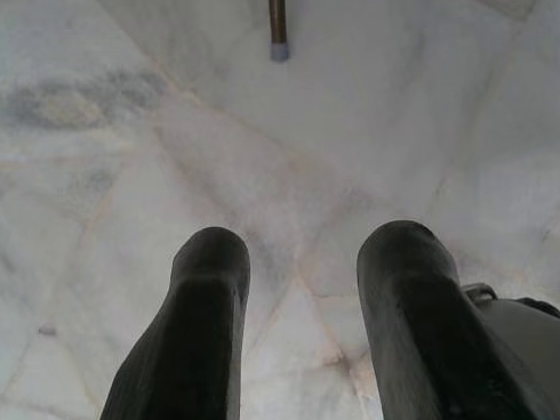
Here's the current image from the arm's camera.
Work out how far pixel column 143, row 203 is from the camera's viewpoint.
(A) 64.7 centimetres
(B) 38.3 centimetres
(A)
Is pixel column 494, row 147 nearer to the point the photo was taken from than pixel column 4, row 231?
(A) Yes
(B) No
(A)
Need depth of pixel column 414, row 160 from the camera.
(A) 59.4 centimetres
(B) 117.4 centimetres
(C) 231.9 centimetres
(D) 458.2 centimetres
(A)
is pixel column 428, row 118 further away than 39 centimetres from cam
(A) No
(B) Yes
(B)
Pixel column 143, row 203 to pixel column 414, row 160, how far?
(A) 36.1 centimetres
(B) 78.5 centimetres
(A)
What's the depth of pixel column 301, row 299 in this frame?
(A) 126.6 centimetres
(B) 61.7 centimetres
(B)
